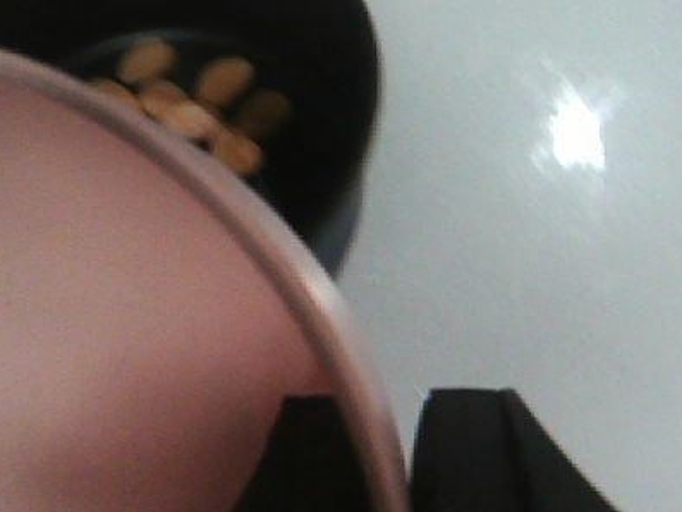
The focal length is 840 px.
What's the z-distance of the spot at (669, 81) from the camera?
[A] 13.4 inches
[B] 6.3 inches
A

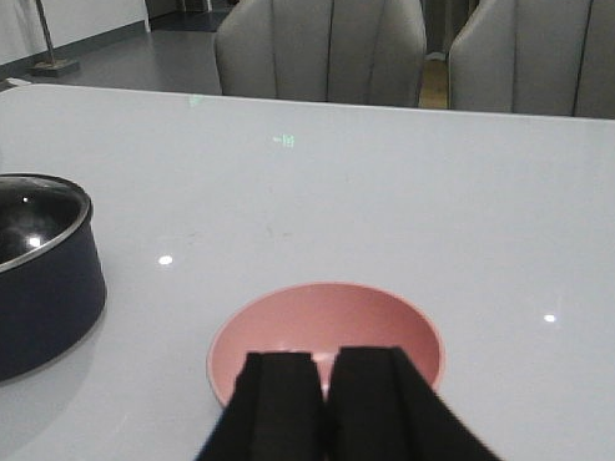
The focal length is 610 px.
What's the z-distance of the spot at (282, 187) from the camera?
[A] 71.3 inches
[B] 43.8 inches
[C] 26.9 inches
C

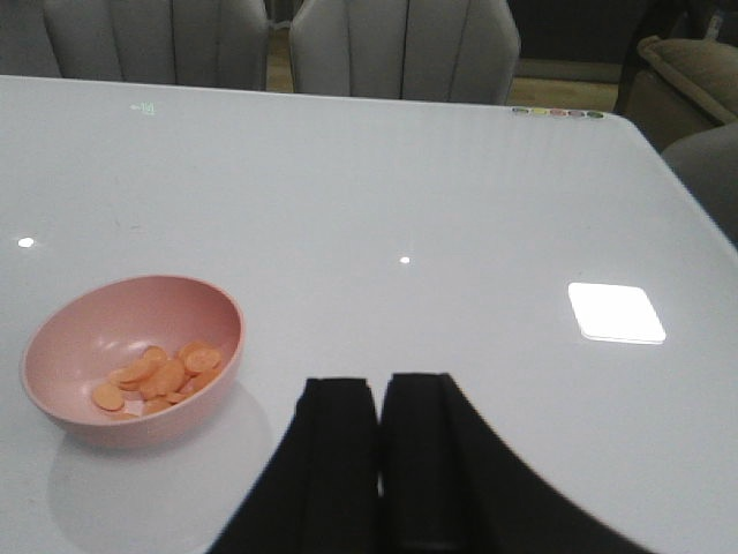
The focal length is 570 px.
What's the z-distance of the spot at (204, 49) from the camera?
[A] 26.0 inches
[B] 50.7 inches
B

